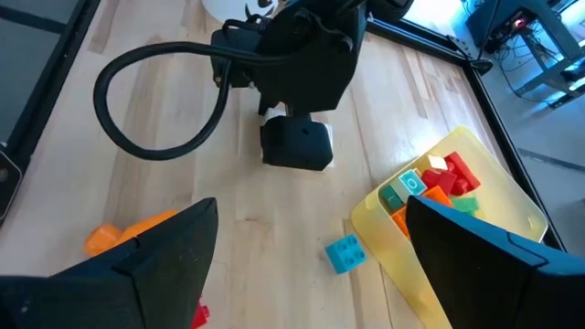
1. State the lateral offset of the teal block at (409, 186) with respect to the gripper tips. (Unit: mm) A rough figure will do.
Right: 138 mm
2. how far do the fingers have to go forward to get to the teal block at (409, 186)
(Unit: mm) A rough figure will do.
245 mm
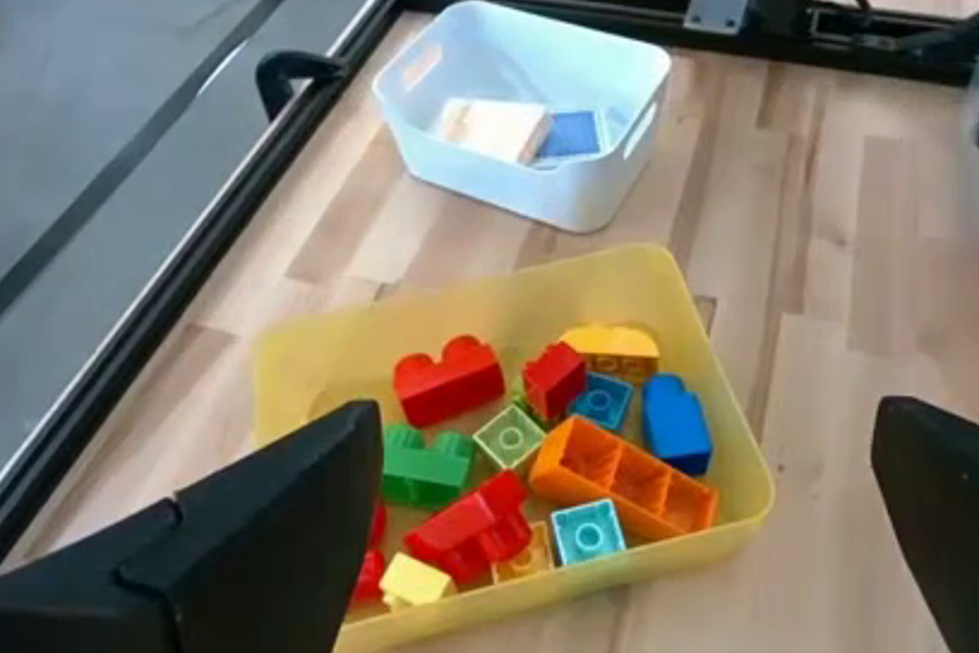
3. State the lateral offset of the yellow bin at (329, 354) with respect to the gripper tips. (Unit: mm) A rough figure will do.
Left: 157 mm
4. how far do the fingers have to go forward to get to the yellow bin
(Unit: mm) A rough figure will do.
345 mm
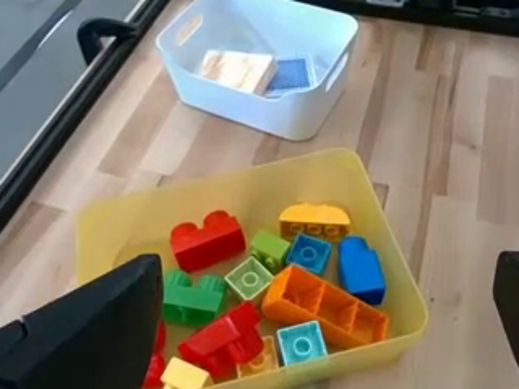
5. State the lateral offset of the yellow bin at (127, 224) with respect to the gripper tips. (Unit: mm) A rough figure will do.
Left: 157 mm
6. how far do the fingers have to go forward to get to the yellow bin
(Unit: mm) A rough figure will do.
344 mm
